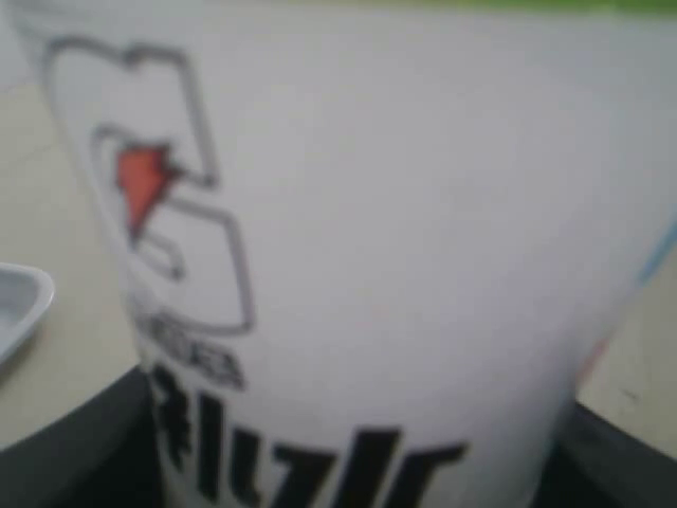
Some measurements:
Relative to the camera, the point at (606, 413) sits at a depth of 16 cm.
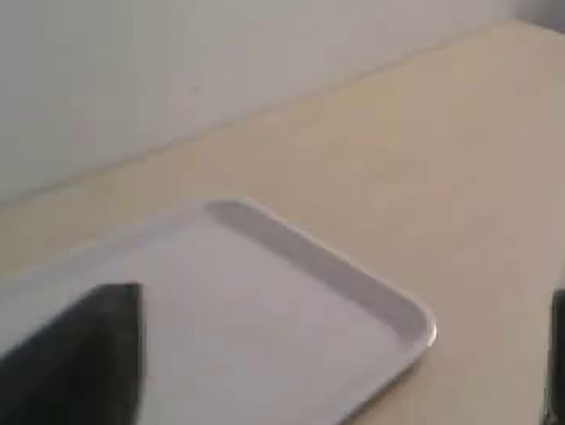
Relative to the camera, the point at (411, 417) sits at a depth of 40 cm.
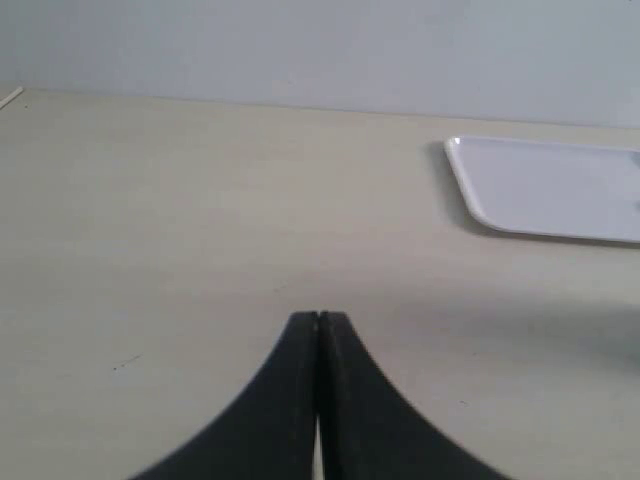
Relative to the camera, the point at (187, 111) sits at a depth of 64 cm.
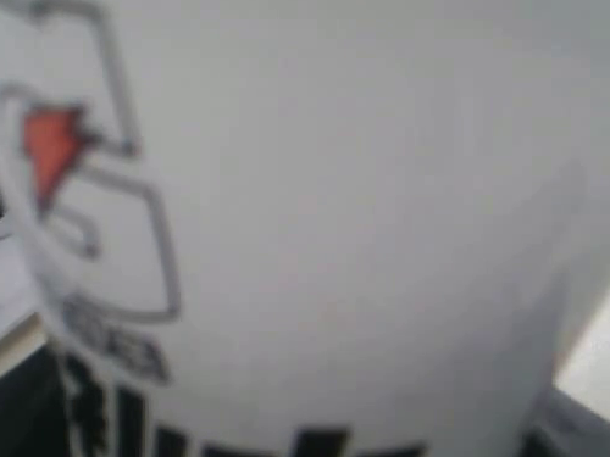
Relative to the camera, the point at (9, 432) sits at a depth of 7 cm.
